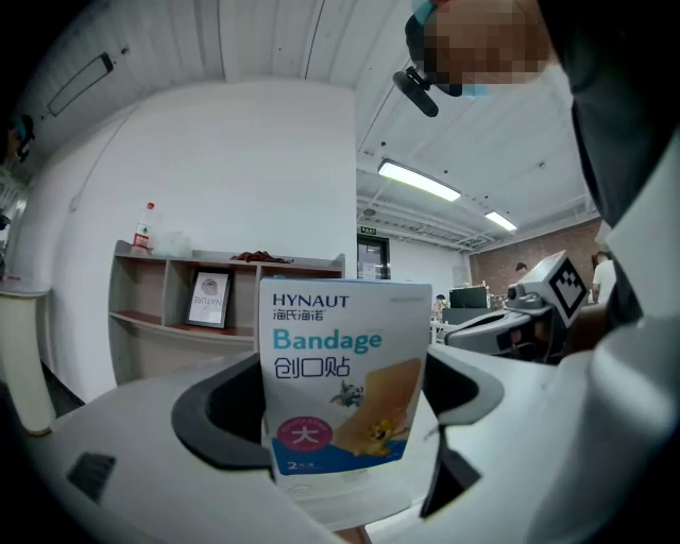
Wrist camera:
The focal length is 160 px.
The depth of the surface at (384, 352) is 8.4 centimeters.
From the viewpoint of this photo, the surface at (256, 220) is 57.7 centimeters away.
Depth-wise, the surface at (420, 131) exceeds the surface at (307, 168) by 68.1 centimeters.
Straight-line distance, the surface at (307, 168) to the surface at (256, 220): 35.6 centimeters.
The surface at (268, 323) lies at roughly 7.9 centimeters from the camera.
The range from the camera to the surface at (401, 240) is 403.7 centimeters.
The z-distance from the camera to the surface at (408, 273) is 393.1 centimeters.
